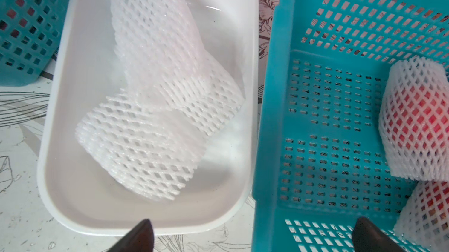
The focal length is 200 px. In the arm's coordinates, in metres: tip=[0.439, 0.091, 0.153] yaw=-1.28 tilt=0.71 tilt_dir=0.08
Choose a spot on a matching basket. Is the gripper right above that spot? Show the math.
Matching basket: pixel (328, 17)
Where the gripper would land: (238, 203)
Error right in the image ≈ 0.097 m
Error up in the image ≈ 0.178 m
Image right, in the arm's axes = (cos(yaw), sin(yaw)) = (cos(-1.28), sin(-1.28)) = (0.287, -0.958)
Image up, in the arm's axes = (-sin(yaw), cos(yaw)) = (0.958, 0.287)
Move = error right · image right + error up · image up = 0.097 · (0.287, -0.958) + 0.178 · (0.958, 0.287) = (0.198, -0.042) m
Goal = tip + move = (0.439, 0.091) + (0.198, -0.042) = (0.637, 0.049) m
Length of the move = √(0.198² + (-0.042)²) = 0.202 m
Lined up (within 0.02 m)? 0.202 ≥ 0.02, so no
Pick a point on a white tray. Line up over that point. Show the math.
White tray: pixel (64, 188)
Where the gripper would land: (238, 203)
Error right in the image ≈ -0.134 m
Error up in the image ≈ 0.012 m
Image right, in the arm's axes = (cos(yaw), sin(yaw)) = (cos(-1.28), sin(-1.28)) = (0.287, -0.958)
Image up, in the arm's axes = (-sin(yaw), cos(yaw)) = (0.958, 0.287)
Move = error right · image right + error up · image up = -0.134 · (0.287, -0.958) + 0.012 · (0.958, 0.287) = (-0.027, 0.132) m
Goal = tip + move = (0.439, 0.091) + (-0.027, 0.132) = (0.412, 0.223) m
Length of the move = √((-0.027)² + 0.132²) = 0.135 m
Lined up to begin with (within 0.02 m)? 0.135 ≥ 0.02, so no
